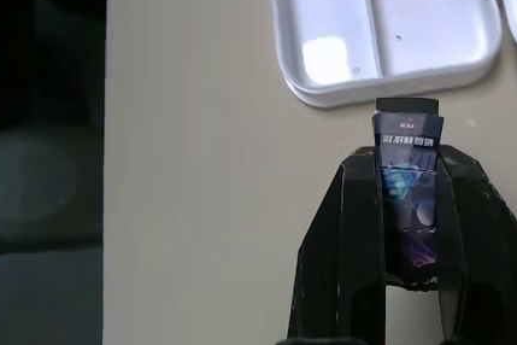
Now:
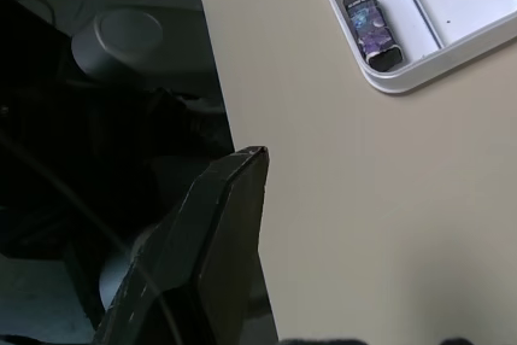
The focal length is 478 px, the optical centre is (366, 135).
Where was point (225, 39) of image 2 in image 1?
out of view
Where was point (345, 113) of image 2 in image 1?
[251, 111]
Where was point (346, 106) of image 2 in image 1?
[254, 103]
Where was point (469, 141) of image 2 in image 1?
hidden
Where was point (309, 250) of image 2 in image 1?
[169, 261]
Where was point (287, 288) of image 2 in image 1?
[134, 298]
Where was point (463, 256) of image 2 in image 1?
hidden
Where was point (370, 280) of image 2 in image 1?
[229, 314]
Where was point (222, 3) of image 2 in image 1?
out of view
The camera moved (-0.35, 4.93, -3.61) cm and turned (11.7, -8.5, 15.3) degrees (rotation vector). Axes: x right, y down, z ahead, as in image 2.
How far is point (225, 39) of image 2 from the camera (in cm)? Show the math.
Same point in image 1: out of view, so can't triangulate
Depth ≈ 26.9 cm
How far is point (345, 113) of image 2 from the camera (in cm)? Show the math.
Same point in image 1: (251, 111)
Lens distortion: small
Corrected for the turn = (251, 111) rotated by (-11.7, 8.5, -15.3) degrees = (333, 229)
Disparity in y = 229 − 113 = 116 px
Pixels from centre = 229 − 135 = 94 px
Depth = (focal length × move down − pixels from centre × move ahead) ÷ disparity = (478 × 4.93 − 94 × (-3.61)) ÷ 116 = (2356.54 − (-339.34)) ÷ 116 = 2695.88 ÷ 116 = 23.2 cm
